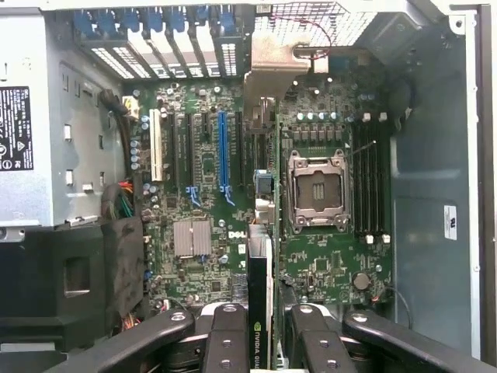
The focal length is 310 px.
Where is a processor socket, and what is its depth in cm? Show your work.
Location: (318, 193)
Opposite edges: (317, 158), (319, 225)
Apparent span = √((319 - 317)² + (225 - 158)²) = 67 px
True span ≈ 8.3 cm
Distance = focal length × true span / apparent span = 310 × 8.3 / 67 = 38.4 cm
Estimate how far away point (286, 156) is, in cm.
37.8
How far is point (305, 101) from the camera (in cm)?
37.8
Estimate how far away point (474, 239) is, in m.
0.234
